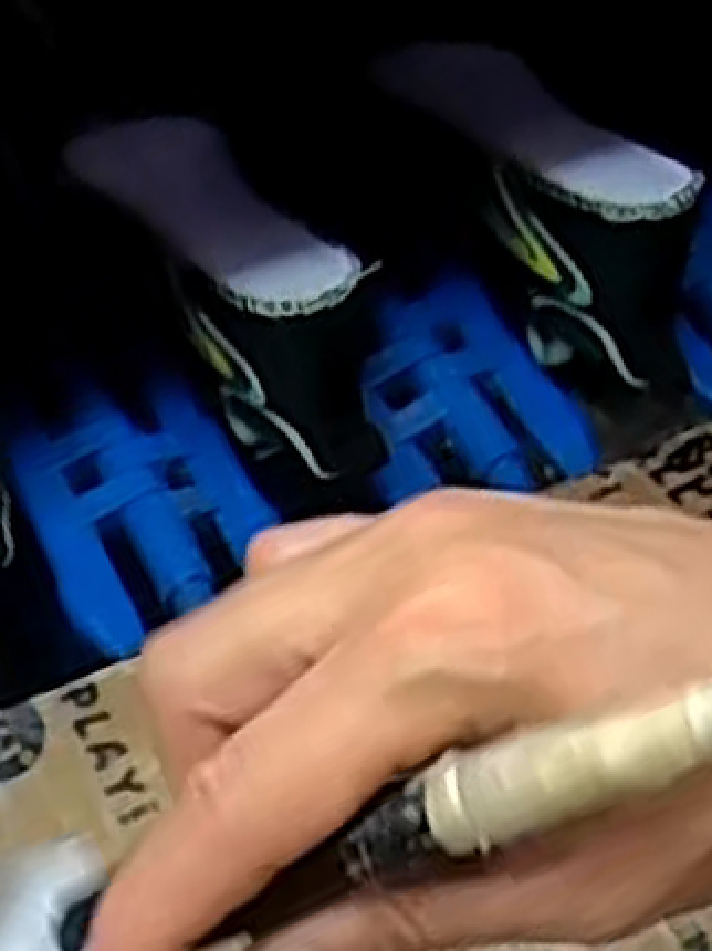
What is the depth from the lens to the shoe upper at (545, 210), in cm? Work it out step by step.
Edge pixels: (476, 43), (682, 389)
Actual size parallel to the image plane ~ 17.1 cm
Size in the image = sqrt((682 - 476)**2 + (389 - 43)**2) = 403 px
Focal length ~ 1640 px
Distance from the camera = focal length * actual size / size in the image = 1640 * 17.1 / 403 = 69.6 cm
